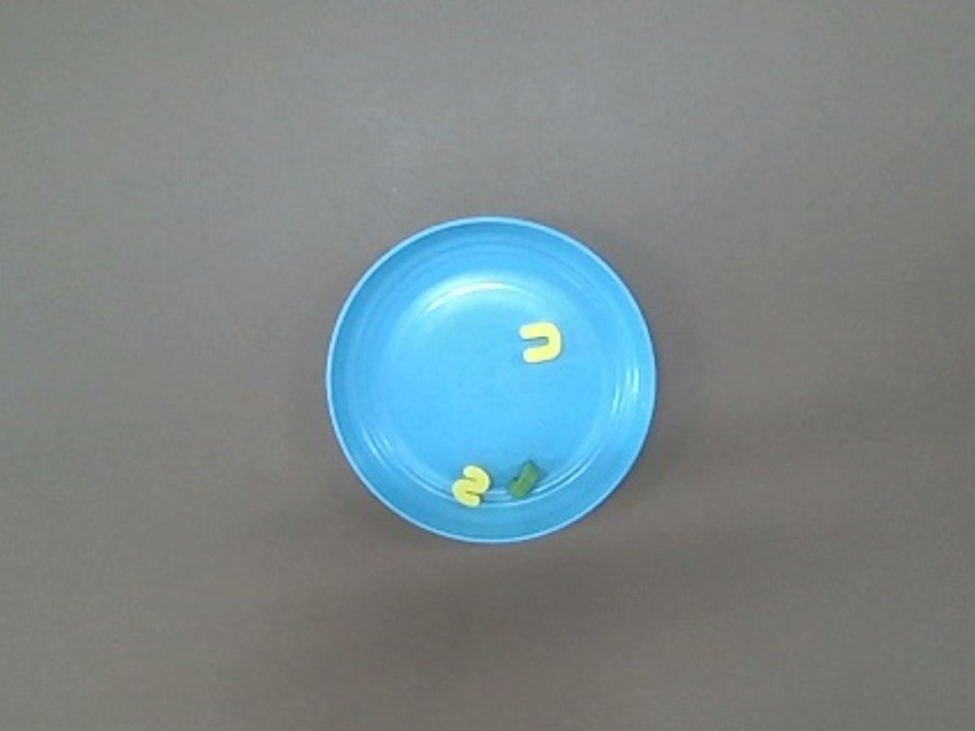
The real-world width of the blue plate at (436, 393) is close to 19.6 centimetres.
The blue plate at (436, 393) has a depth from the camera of 55.8 centimetres.
